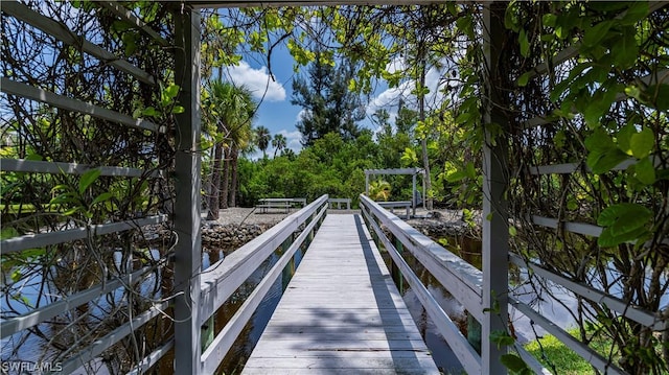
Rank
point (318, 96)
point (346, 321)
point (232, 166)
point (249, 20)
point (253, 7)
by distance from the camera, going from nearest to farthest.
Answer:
1. point (253, 7)
2. point (249, 20)
3. point (346, 321)
4. point (232, 166)
5. point (318, 96)

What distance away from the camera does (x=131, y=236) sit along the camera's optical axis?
1177 mm

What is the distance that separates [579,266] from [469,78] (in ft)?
2.40

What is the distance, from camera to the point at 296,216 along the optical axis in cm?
402

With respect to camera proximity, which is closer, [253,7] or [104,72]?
[104,72]

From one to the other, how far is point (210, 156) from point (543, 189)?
4.53 ft

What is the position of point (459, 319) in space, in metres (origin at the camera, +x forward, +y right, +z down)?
(5.18, 1.82, 1.92)

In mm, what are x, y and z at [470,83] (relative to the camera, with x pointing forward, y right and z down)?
(1306, 501, -384)

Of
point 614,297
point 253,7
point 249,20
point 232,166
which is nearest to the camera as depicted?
point 614,297

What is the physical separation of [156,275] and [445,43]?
1.62 metres

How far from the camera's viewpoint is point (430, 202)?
13.9m

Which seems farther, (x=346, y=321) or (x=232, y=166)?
(x=232, y=166)

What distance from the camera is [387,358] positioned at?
2039 mm

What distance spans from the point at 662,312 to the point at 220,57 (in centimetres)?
217

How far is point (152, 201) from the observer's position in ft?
4.30

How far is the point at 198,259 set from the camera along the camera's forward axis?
4.54 ft

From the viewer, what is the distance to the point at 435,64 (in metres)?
2.16

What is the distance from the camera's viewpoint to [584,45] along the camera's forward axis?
0.71 m

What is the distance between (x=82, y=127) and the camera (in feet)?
3.52

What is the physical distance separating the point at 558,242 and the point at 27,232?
4.78 feet

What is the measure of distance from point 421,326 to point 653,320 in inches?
175

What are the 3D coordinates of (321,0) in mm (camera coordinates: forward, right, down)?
(1339, -49, -705)

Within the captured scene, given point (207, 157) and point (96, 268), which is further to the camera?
point (207, 157)
